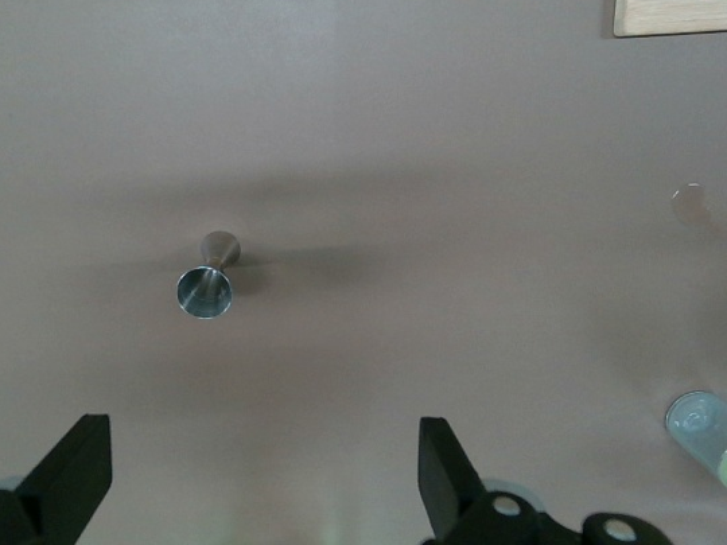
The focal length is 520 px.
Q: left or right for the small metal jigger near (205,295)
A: Left.
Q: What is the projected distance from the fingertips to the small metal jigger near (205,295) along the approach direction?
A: ~28.9cm.
